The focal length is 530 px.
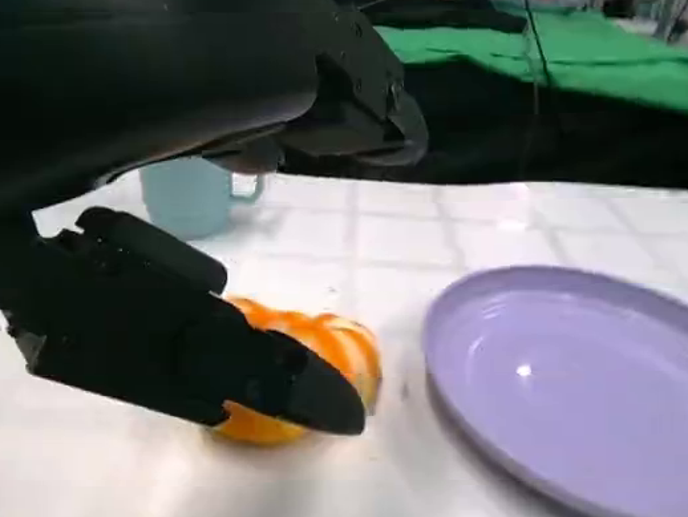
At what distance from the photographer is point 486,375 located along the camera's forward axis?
0.307 meters

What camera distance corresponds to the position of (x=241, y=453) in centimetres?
25.0

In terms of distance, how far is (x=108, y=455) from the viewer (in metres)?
0.242

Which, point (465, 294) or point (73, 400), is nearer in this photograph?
point (73, 400)

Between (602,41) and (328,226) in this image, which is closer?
(328,226)

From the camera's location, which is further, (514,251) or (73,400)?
(514,251)

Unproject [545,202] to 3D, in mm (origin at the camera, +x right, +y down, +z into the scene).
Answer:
(207, -58, 546)

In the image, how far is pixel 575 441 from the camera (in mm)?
272

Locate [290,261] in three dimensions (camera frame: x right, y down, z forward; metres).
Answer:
(-0.042, 0.002, 0.406)

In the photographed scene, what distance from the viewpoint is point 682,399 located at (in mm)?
301

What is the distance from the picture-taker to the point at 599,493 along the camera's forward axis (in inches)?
9.67

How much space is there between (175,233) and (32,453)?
0.702 feet

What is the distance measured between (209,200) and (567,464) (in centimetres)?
30.4

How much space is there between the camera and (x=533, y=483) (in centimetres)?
22.7

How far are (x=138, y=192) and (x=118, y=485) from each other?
32.9 centimetres

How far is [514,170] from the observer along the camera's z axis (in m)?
0.799

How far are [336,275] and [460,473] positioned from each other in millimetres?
180
